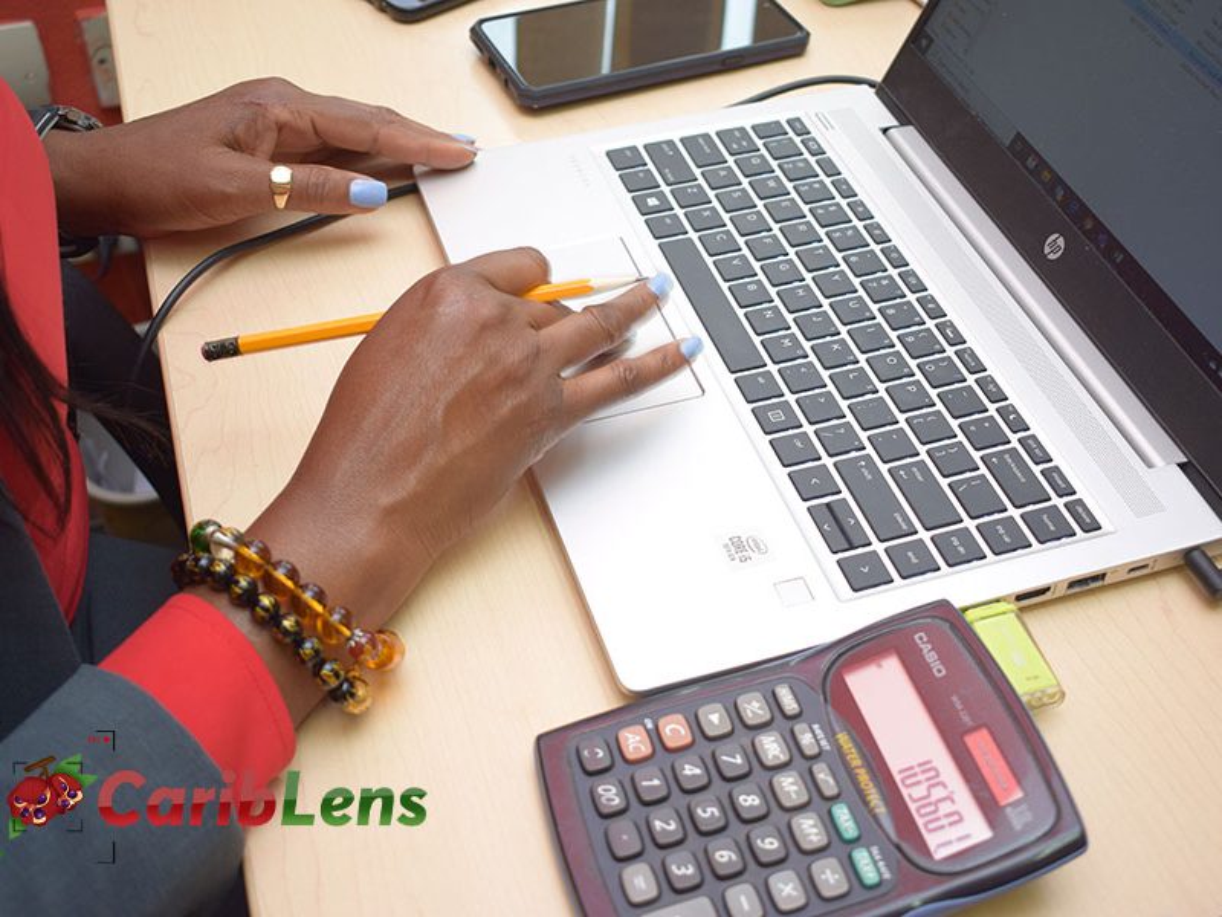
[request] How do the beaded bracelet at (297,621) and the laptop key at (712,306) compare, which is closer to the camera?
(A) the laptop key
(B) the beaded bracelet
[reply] (B) the beaded bracelet
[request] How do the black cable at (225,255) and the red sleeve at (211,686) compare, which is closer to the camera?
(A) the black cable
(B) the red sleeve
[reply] (B) the red sleeve
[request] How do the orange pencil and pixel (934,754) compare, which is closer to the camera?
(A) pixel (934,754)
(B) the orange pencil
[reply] (A) pixel (934,754)
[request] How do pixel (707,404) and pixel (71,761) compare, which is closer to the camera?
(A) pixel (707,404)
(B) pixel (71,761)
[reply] (B) pixel (71,761)
